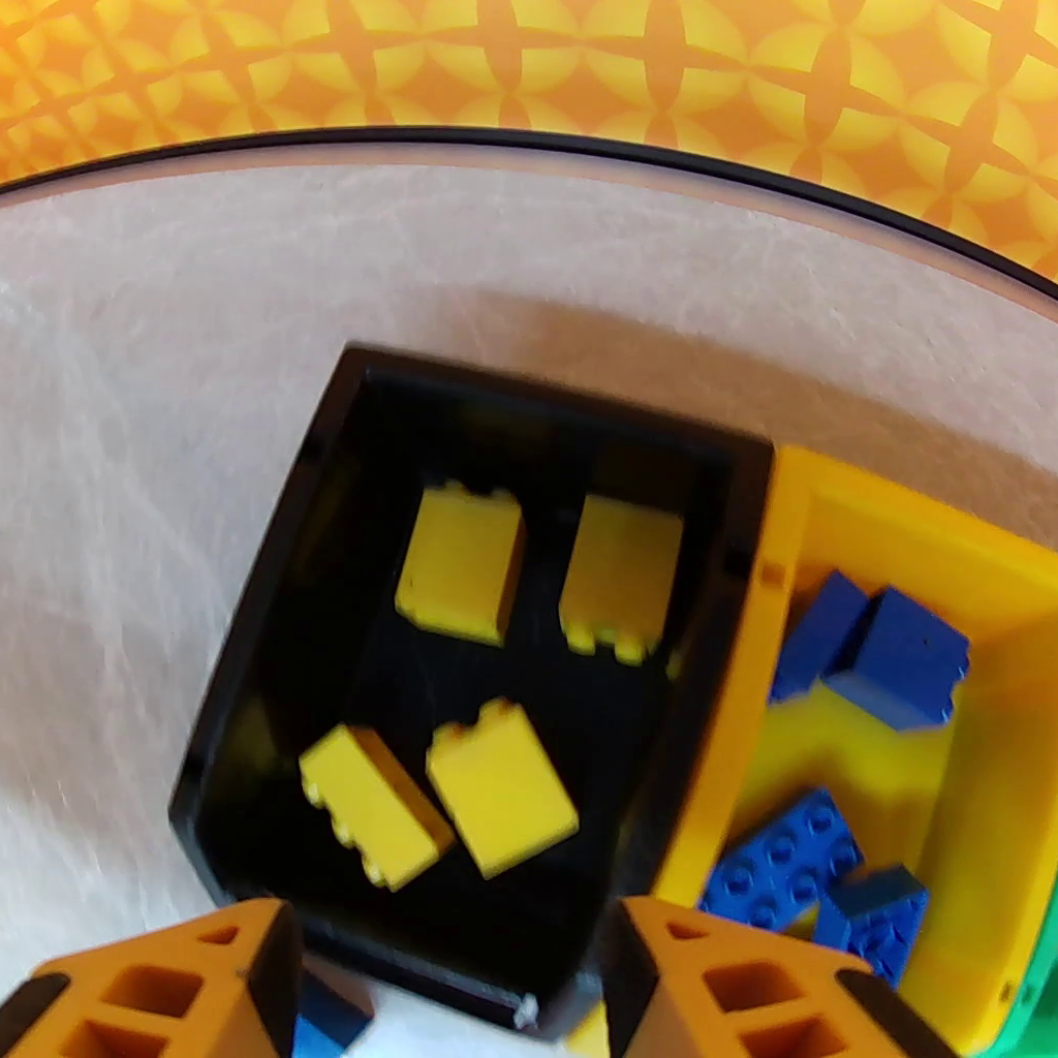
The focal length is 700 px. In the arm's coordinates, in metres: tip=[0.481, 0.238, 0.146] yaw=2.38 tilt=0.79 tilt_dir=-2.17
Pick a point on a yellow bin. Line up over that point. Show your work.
Yellow bin: at (970, 802)
Going straight down, the gripper lands at: (501, 846)
Error right in the picture ~ 0.157 m
Error up in the picture ~ -0.005 m (measured in the arm's xy plane; from this camera angle, the point appears above the landing spot)
Picture right, in the arm's axes = (cos(yaw), sin(yaw)) = (cos(2.38), sin(2.38)) = (-0.724, 0.690)
Picture up, in the arm's axes = (-sin(yaw), cos(yaw)) = (-0.690, -0.724)
Move = error right * picture right + error up * picture up = 0.157 * (-0.724, 0.690) + (-0.005) * (-0.690, -0.724) = (-0.110, 0.112) m
Target = tip + move = (0.481, 0.238) + (-0.110, 0.112) = (0.371, 0.350) m
Length of the move = sqrt((-0.110)**2 + 0.112**2) = 0.157 m
Lined up already (within 0.02 m)? 0.157 >= 0.02, so no
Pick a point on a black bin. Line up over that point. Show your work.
Black bin: at (318, 652)
Going straight down, the gripper lands at: (501, 846)
Error right in the picture ~ -0.054 m
Error up in the picture ~ 0.059 m
Picture right, in the arm's axes = (cos(yaw), sin(yaw)) = (cos(2.38), sin(2.38)) = (-0.724, 0.690)
Picture up, in the arm's axes = (-sin(yaw), cos(yaw)) = (-0.690, -0.724)
Move = error right * picture right + error up * picture up = -0.054 * (-0.724, 0.690) + 0.059 * (-0.690, -0.724) = (-0.002, -0.080) m
Target = tip + move = (0.481, 0.238) + (-0.002, -0.080) = (0.479, 0.158) m
Length of the move = sqrt((-0.002)**2 + (-0.080)**2) = 0.080 m
Lined up already (within 0.02 m)? 0.080 >= 0.02, so no
